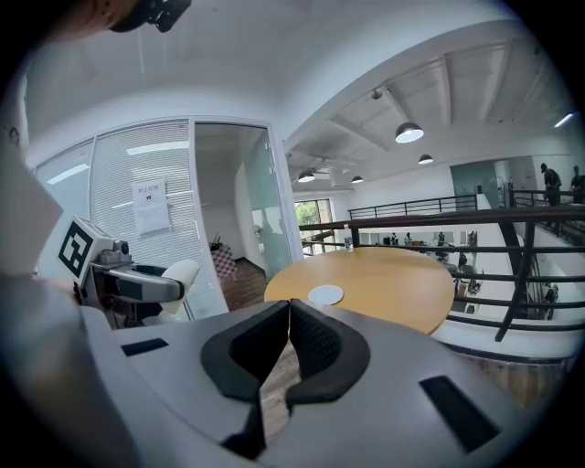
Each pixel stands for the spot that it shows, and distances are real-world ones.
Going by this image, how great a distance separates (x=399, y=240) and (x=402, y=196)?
2.02 meters

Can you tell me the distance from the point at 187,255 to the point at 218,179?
355.7 cm

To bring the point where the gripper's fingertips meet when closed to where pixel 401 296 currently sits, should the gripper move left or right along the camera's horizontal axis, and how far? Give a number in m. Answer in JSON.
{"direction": "right", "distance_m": 0.427}

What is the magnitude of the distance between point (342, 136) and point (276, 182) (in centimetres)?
405.3

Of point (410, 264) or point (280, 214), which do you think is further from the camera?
point (280, 214)

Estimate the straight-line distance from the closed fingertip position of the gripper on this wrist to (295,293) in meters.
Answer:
0.59

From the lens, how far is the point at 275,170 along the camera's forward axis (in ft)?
5.35

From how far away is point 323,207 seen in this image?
726.1 centimetres

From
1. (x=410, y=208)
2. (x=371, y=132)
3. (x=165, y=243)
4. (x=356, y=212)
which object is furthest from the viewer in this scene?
(x=356, y=212)

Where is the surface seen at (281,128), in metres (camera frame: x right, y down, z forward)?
(-0.147, -1.408, 1.680)

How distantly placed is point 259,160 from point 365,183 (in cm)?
647.8

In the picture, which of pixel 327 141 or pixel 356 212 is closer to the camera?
pixel 327 141

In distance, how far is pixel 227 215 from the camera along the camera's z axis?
4.15m

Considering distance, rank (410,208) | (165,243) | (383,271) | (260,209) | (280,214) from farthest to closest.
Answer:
1. (410,208)
2. (260,209)
3. (280,214)
4. (165,243)
5. (383,271)

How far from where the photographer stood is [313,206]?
6801 millimetres

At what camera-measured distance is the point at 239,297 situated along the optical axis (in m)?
2.10

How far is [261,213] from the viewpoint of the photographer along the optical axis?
2.18 metres

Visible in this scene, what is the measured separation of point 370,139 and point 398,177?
2.31 metres

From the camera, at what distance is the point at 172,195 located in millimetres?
995

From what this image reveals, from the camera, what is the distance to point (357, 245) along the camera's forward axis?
1.22 metres

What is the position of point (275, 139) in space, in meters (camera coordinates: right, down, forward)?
(-0.212, -1.185, 1.633)

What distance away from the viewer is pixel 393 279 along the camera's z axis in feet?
1.76

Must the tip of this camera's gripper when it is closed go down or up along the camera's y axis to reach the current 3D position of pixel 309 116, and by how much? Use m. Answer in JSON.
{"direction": "up", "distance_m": 1.304}

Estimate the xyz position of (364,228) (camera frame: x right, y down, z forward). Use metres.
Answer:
(0.643, -0.003, 1.130)

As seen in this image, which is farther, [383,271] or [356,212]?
[356,212]

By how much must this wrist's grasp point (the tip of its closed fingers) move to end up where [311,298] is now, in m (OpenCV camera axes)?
(0.092, 0.252, 0.448)

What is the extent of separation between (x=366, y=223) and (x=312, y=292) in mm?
813
